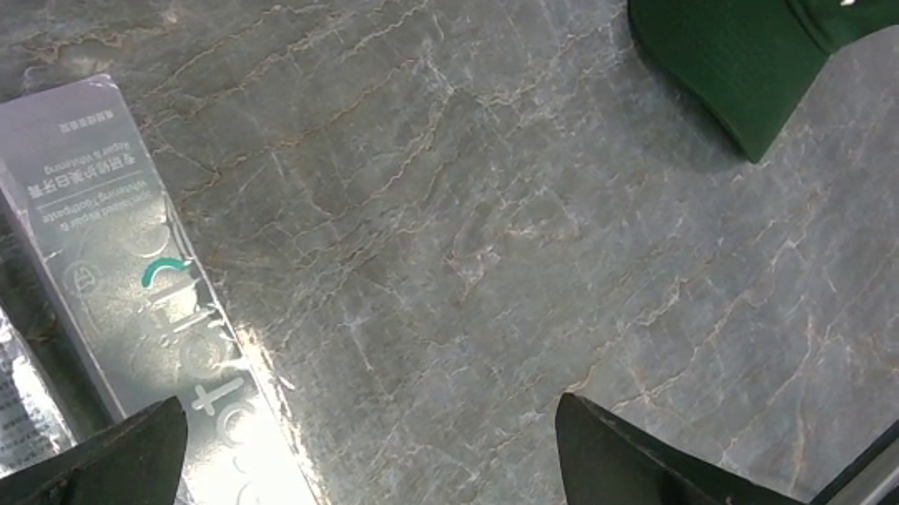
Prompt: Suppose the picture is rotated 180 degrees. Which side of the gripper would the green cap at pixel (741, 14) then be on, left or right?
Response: left

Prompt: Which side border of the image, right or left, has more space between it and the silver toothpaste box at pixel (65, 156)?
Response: right

